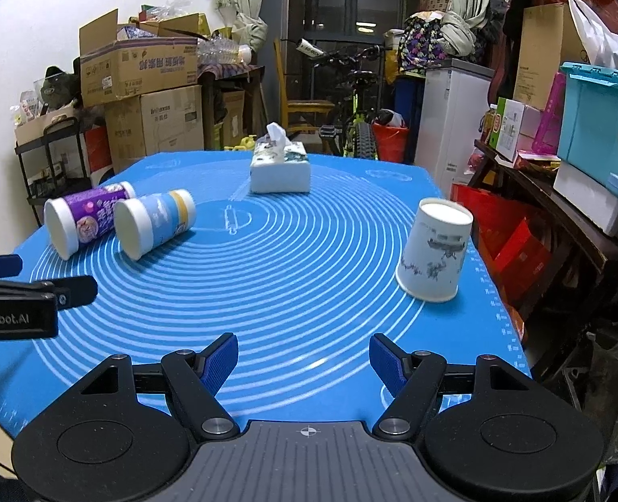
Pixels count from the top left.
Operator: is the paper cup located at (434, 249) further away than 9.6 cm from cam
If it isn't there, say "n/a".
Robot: Yes
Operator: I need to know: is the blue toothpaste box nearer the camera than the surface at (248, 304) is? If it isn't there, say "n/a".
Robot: n/a
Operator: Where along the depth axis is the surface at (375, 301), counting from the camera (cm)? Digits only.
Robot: 25.1
